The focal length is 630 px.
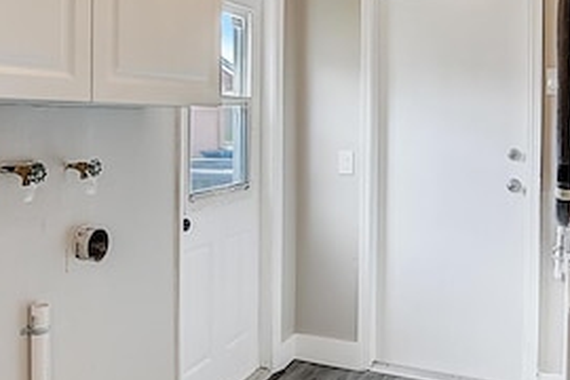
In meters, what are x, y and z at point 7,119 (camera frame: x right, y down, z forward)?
(-0.74, -0.20, 1.69)

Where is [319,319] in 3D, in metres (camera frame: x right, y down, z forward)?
(0.19, 0.67, 3.44)

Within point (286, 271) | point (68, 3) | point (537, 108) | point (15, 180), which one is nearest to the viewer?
point (68, 3)

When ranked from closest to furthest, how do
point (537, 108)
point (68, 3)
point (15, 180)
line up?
1. point (68, 3)
2. point (15, 180)
3. point (537, 108)

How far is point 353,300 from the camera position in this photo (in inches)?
132

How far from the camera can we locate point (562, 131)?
2198 mm

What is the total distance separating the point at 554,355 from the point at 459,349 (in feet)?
1.50

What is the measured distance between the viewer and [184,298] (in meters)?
2.69

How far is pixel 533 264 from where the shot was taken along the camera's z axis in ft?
9.69

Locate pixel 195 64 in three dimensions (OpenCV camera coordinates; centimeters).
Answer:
(-27, -39, 189)

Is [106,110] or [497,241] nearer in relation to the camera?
[106,110]

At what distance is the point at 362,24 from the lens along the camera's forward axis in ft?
10.3

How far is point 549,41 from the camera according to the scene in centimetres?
279

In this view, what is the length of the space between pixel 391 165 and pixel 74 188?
5.94ft

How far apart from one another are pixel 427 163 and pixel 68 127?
1896mm

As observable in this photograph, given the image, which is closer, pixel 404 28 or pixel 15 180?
pixel 15 180

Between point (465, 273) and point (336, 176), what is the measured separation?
80 cm

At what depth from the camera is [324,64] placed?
3266mm

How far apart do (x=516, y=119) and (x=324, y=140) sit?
0.97 m

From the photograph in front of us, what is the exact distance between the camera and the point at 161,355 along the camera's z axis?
2393 mm

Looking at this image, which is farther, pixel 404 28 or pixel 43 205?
pixel 404 28

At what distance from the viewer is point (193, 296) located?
9.11 ft

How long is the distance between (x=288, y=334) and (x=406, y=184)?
39.9 inches
